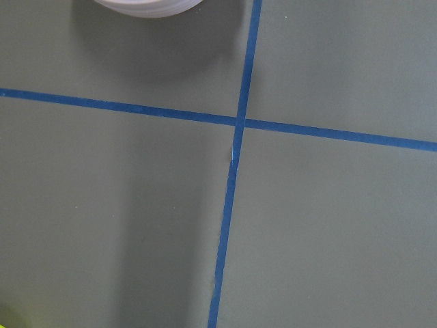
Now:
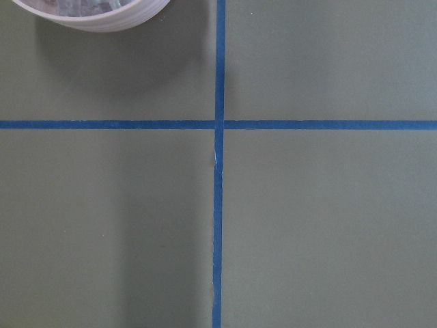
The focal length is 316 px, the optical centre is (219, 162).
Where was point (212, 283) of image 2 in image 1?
[213, 275]
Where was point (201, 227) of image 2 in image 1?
[209, 219]
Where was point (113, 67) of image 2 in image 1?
[143, 53]
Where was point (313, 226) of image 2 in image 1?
[320, 233]
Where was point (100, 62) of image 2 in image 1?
[131, 46]
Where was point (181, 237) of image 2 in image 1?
[189, 227]
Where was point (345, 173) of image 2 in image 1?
[357, 184]
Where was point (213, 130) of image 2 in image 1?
[233, 127]
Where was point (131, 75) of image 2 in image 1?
[160, 63]
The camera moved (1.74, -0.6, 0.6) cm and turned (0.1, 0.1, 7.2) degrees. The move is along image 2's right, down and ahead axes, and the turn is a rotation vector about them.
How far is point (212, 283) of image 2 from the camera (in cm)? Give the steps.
In image 1: (213, 275)
Lens distortion: small
With the camera's turn undone = (213, 275) rotated by (-0.1, -0.1, -7.2) degrees = (227, 276)
Shift in x = 227 − 212 = 15 px
Pixels from centre = 227 − 219 = 8 px
Depth = (focal length × move right − pixels from centre × move ahead) / shift = (316 × 1.74 − 8 × 0.6) / 15 = (549.84 − 4.8) / 15 = 545.04 / 15 = 36.3 cm
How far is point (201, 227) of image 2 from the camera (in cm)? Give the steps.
In image 1: (209, 219)
Lens distortion: small
With the camera's turn undone = (209, 219) rotated by (-0.1, -0.1, -7.2) degrees = (216, 220)
Shift in x = 216 − 201 = 15 px
Pixels from centre = 216 − 219 = -3 px
Depth = (focal length × move right − pixels from centre × move ahead) / shift = (316 × 1.74 − (-3) × 0.6) / 15 = (549.84 − (-1.8)) / 15 = 551.64 / 15 = 36.8 cm
